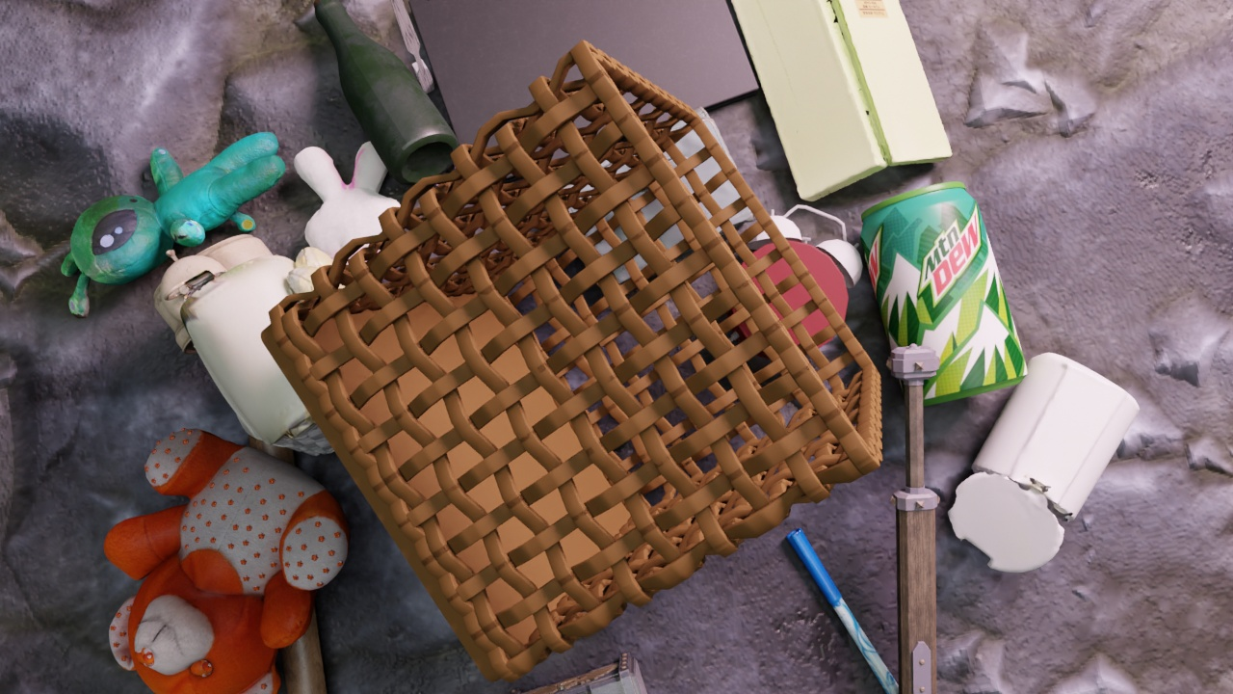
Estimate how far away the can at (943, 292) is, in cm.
62.5
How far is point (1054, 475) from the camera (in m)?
0.570
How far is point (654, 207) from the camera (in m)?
0.631
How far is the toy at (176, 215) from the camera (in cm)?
65.8
